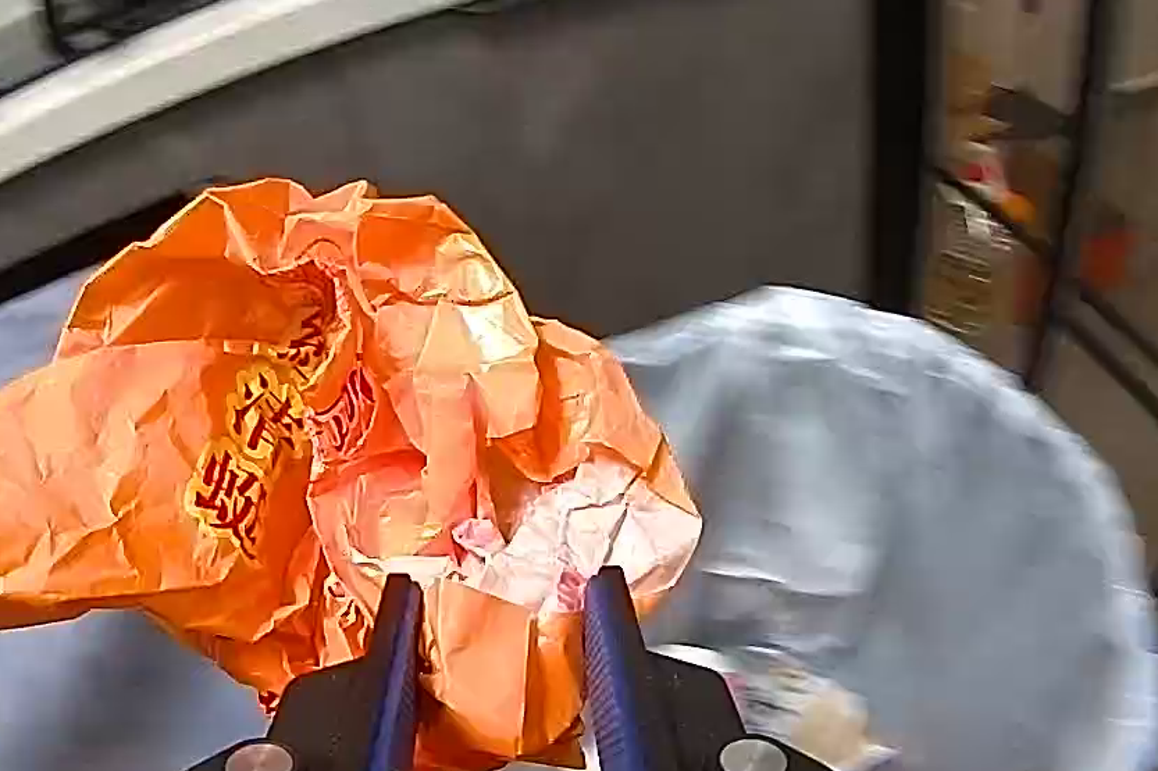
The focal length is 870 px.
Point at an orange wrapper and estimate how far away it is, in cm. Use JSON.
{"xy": [296, 399], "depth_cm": 12.8}
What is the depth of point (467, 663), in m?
0.116
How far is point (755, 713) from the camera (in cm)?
41.7
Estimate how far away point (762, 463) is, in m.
0.349
